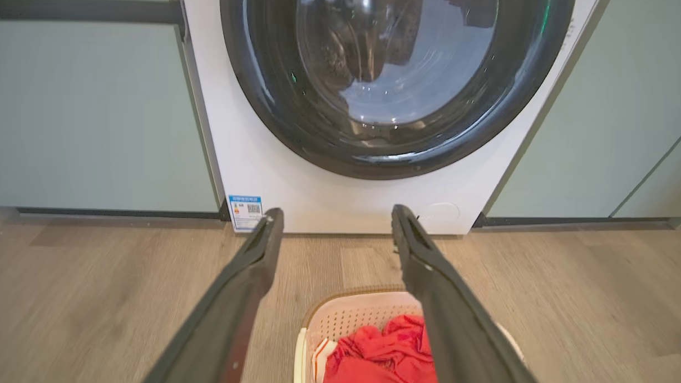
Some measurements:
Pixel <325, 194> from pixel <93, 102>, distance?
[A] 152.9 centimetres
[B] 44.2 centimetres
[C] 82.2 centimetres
B
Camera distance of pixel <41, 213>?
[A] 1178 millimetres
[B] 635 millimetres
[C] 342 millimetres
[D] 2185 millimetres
B
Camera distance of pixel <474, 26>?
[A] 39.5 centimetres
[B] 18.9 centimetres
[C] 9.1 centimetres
A
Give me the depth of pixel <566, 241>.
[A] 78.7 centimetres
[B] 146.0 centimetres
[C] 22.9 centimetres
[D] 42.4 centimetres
A
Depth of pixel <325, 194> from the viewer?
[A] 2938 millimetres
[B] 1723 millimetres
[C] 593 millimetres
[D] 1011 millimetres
C
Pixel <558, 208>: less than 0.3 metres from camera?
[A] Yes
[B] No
B
